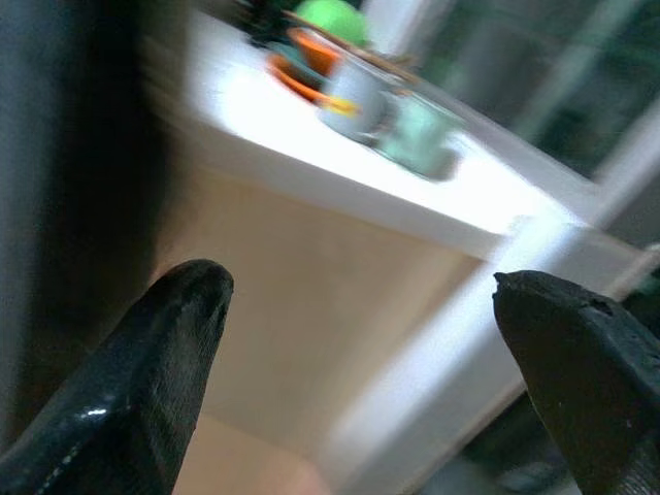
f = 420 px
**Question:** For this image, determine the depth of the point at (206, 297). In millimeters, please. Format: JSON
**Answer:** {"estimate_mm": 87}

**Question:** What's the distance from my viewpoint to the point at (475, 235), in millimeters? Format: JSON
**Answer:** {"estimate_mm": 439}

**Question:** What's the camera depth reading for the point at (557, 354), in millimeters? Format: JSON
**Answer:** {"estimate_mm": 78}

**Question:** distance from the point at (158, 405) to the point at (586, 453), in millimeters? Format: JSON
**Answer:** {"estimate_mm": 73}

**Question:** The point at (158, 405) is how far from the camera, in millimeters? Format: JSON
**Answer:** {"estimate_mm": 63}

**Question:** i need the depth for the point at (150, 323)
In millimeters, please. Format: JSON
**Answer:** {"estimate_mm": 69}

**Question:** I want to know how far the point at (586, 453) is from the camera. In millimeters, please. Format: JSON
**Answer:** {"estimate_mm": 72}

